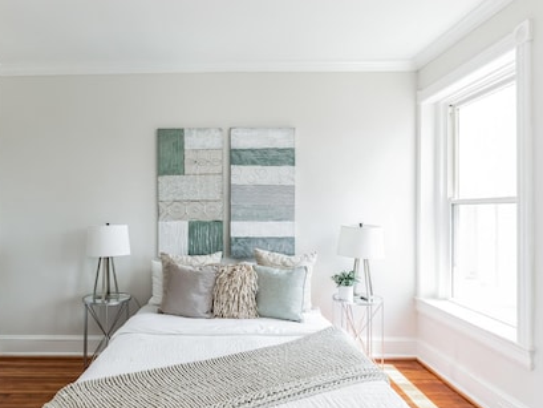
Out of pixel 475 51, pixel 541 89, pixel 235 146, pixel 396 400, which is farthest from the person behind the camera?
pixel 235 146

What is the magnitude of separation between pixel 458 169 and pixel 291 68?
66.6 inches

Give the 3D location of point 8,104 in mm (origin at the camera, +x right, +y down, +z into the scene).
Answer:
(-2469, -939, 3469)

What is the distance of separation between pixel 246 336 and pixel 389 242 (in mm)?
1818

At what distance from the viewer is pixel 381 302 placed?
11.7ft

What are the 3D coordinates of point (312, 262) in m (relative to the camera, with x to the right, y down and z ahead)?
(0.33, 0.50, 3.49)

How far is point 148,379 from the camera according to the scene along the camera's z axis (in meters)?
1.88

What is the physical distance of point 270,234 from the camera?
3.68m

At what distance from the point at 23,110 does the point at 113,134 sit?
892mm

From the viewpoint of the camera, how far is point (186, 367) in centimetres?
205

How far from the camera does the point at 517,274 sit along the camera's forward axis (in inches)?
106

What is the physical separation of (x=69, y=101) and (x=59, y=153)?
50 centimetres

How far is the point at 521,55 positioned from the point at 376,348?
8.44ft

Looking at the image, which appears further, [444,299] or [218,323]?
[444,299]

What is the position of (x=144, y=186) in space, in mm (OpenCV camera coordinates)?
(-1189, -160, 3591)

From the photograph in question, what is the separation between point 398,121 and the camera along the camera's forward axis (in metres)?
3.87

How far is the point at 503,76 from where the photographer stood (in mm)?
3057

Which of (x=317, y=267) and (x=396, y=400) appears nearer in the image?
(x=396, y=400)

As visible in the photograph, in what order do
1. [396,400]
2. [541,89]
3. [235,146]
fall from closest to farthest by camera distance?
[396,400]
[541,89]
[235,146]

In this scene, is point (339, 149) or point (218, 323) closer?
point (218, 323)

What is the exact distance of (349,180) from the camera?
3819mm

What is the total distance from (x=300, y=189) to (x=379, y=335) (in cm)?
153

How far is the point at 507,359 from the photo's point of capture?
9.09 ft
